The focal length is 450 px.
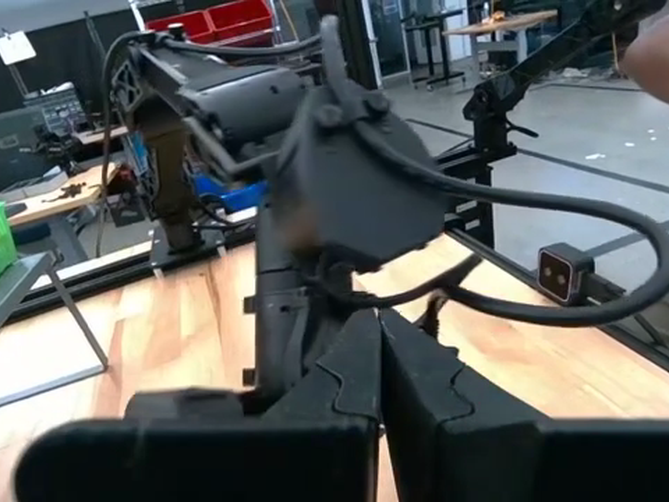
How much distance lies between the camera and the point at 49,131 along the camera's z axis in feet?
7.467

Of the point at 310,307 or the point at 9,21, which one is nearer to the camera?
the point at 310,307

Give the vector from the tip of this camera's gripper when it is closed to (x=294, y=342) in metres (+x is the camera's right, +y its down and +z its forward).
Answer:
(-0.031, 0.028, 0.126)

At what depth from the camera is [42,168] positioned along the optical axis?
7.446 ft

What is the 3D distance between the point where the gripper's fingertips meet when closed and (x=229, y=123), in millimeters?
175

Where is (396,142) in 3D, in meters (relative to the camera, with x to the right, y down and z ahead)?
(0.026, -0.046, 0.194)

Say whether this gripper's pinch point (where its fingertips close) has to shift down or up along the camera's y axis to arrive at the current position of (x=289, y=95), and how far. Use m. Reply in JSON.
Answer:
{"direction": "up", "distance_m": 0.110}

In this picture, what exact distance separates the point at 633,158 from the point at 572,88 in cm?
226.7

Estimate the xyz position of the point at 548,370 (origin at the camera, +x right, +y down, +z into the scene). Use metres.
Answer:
(0.180, 0.100, 0.376)

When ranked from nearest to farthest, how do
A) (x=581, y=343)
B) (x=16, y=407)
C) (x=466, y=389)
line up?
(x=466, y=389)
(x=581, y=343)
(x=16, y=407)

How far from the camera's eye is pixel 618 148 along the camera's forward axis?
9.890 feet

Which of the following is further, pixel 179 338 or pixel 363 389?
pixel 179 338

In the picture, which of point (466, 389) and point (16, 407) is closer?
point (466, 389)

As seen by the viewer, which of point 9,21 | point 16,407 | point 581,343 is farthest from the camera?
point 9,21

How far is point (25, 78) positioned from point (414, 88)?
12.651 ft

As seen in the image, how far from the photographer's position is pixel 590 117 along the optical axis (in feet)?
12.238

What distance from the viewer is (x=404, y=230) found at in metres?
0.186

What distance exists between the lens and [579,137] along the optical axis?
3.386 meters

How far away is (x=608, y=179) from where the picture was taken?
8.693 feet

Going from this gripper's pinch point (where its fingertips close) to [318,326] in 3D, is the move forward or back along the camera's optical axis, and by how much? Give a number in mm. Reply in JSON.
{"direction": "forward", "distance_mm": 132}

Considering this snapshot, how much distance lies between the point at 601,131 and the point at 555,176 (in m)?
0.901

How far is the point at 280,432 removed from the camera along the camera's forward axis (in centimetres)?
3.6

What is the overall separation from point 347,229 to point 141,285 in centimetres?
63.4

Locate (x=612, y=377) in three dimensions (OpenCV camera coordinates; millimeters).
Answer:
(221, 100, 354)

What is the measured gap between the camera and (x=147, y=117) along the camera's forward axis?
1.476ft

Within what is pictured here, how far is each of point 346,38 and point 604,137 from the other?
10.639 feet

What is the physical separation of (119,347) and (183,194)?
0.254 metres
